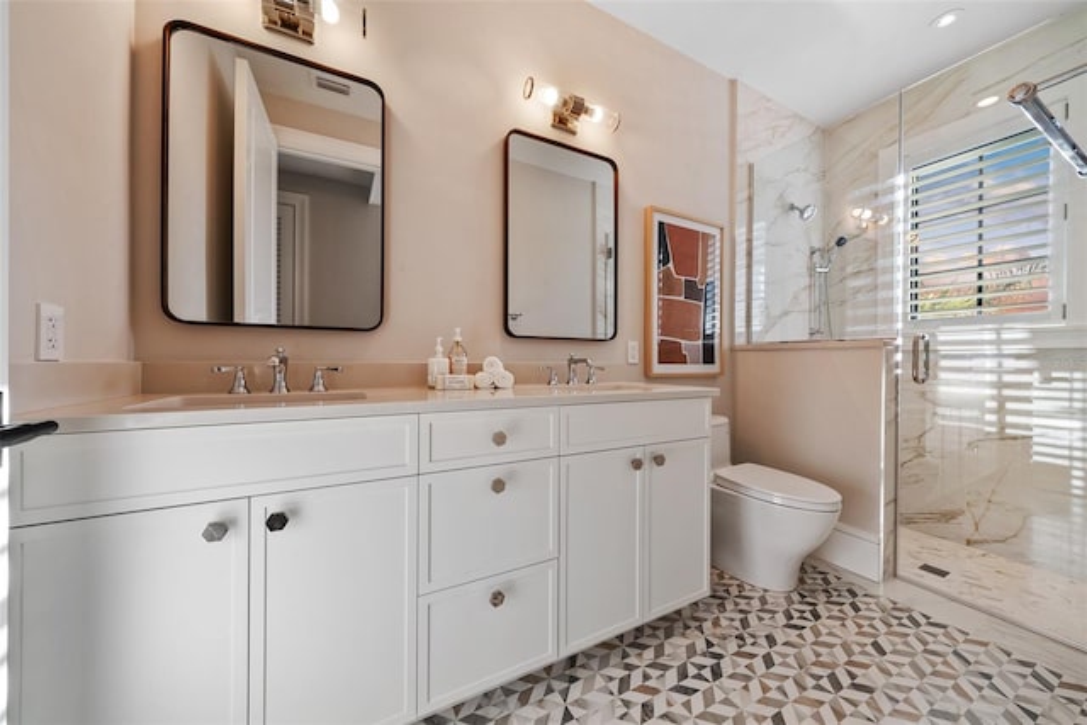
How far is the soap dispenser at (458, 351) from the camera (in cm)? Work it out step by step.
Edge pixels: (458, 328), (458, 374)
True size ≈ 16.3 cm
Size in the image = 374 − 328 = 46 px
Focal length ≈ 450 px
Distance = focal length × true size / size in the image = 450 × 16.3 / 46 = 159.5 cm
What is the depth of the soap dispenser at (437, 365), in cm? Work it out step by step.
Edge pixels: (436, 338), (436, 385)
True size ≈ 16.0 cm
Size in the image = 385 − 338 = 47 px
Distance = focal length × true size / size in the image = 450 × 16.0 / 47 = 153.2 cm
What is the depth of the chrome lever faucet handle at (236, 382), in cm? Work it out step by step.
Edge pixels: (211, 372), (245, 372)
True size ≈ 9.6 cm
Size in the image = 245 − 211 = 34 px
Distance = focal length × true size / size in the image = 450 × 9.6 / 34 = 127.1 cm
